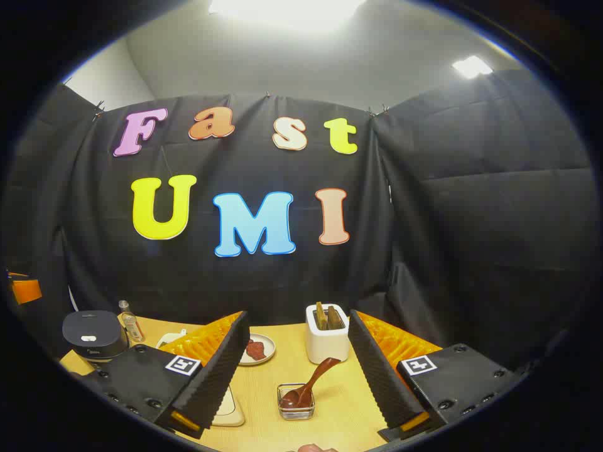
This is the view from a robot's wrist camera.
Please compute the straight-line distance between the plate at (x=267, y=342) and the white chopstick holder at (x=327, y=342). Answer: Looks like 26.4 cm.
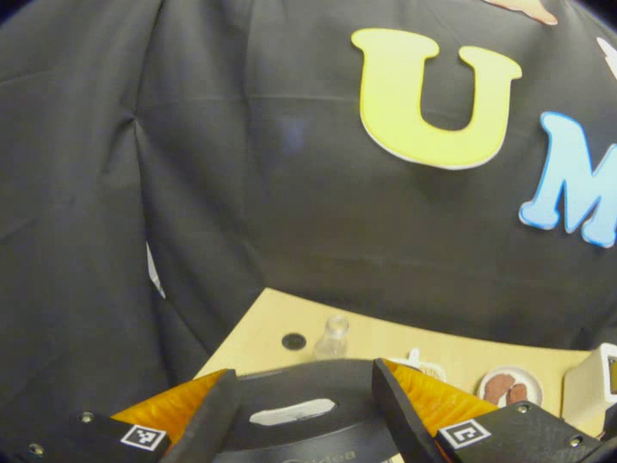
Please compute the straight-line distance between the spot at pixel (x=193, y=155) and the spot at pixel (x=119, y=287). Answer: Looks like 46.1 cm.
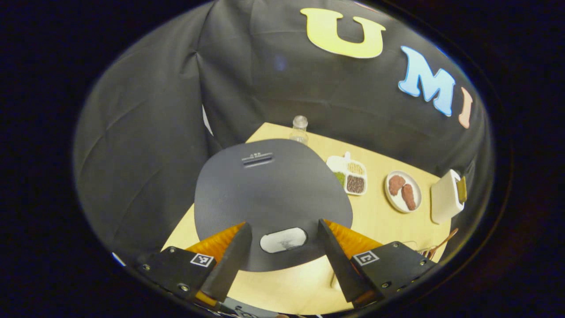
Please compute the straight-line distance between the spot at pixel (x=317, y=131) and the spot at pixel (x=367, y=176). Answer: Looks like 35.0 cm.
